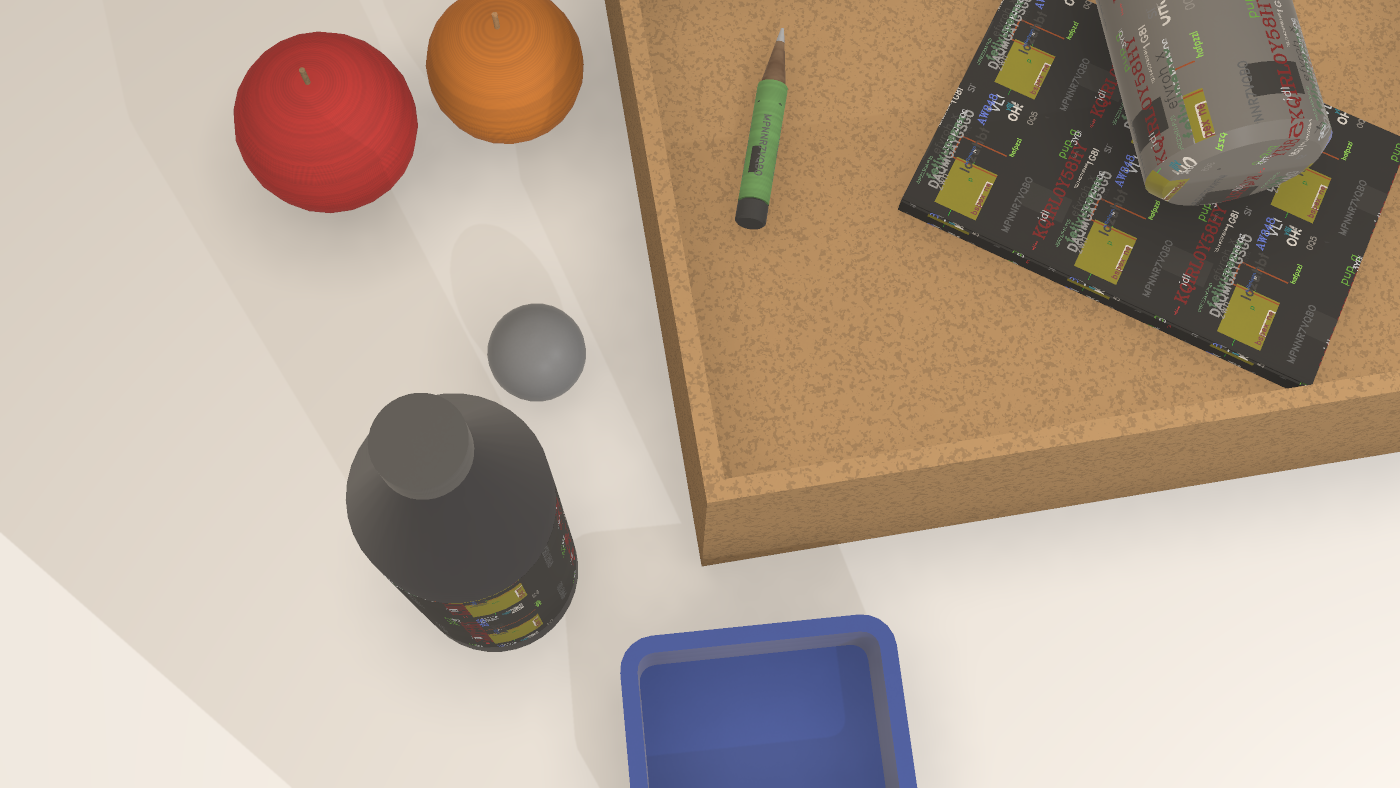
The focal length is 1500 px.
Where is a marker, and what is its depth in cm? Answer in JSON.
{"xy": [763, 142], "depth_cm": 69.0}
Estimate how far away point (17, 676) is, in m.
0.63
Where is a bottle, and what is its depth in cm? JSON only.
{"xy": [464, 518], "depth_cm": 47.4}
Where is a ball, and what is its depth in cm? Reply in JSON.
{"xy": [536, 352], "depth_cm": 63.3}
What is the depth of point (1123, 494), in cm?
65.4
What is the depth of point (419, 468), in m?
0.44
